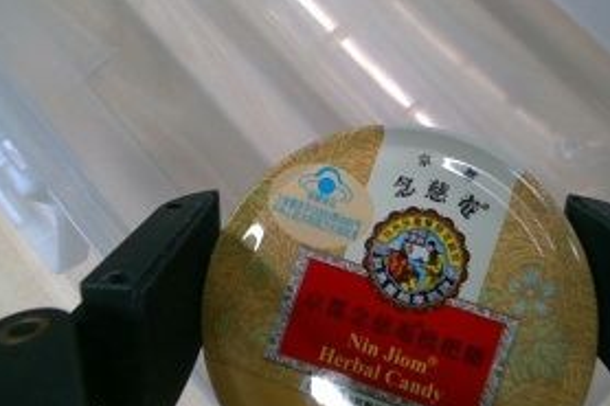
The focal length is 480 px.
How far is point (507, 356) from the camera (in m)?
0.070
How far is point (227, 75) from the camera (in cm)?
23.4
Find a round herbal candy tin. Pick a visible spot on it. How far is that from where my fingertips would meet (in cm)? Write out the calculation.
Where the fingertips would meet: at (379, 211), depth ~ 11.2 cm
Round herbal candy tin: at (402, 310), depth ~ 7.1 cm
Forward = object depth - fingertip depth = 7.1 - 11.2 = -4.1 cm
Right of the fingertips ~ 0.0 cm
Down from the fingertips ~ 1.2 cm
Straight-line distance = sqrt(forward**2 + right**2 + down**2) = sqrt((-4.1)**2 + 0.0**2 + 1.2**2) = 4.3 cm
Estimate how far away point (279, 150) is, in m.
0.226
